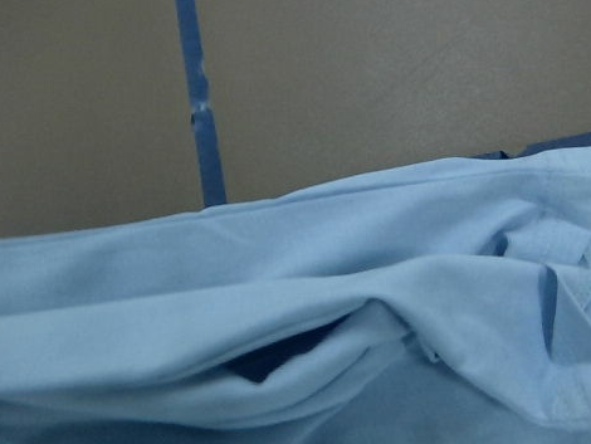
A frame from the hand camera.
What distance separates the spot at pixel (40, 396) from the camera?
It's 19.9 cm away.

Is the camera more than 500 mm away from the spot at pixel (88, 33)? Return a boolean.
false

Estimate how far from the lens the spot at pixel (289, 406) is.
20.5 cm, roughly.

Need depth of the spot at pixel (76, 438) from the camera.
It's about 20.6 cm away.

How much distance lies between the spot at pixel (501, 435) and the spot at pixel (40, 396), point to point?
About 15.6 cm apart.

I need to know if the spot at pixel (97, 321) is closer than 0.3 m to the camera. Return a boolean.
true

